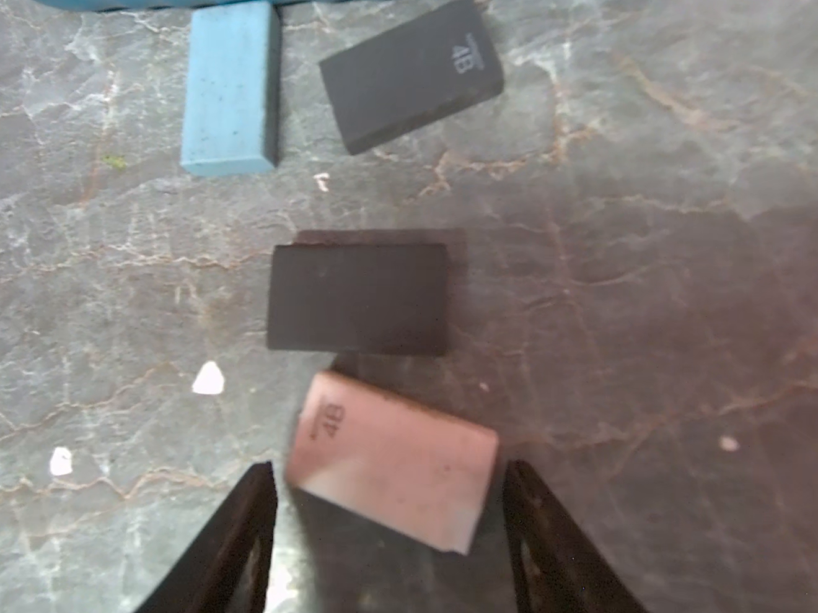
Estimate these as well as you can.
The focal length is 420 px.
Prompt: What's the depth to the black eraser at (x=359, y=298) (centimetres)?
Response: about 10.1 centimetres

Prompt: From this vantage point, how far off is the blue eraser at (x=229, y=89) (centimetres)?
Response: about 11.6 centimetres

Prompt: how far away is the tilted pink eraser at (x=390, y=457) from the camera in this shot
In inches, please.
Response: about 3.7 inches

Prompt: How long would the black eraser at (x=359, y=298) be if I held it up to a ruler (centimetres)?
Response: about 4.4 centimetres

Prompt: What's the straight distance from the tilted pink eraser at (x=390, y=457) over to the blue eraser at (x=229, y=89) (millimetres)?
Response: about 99 millimetres

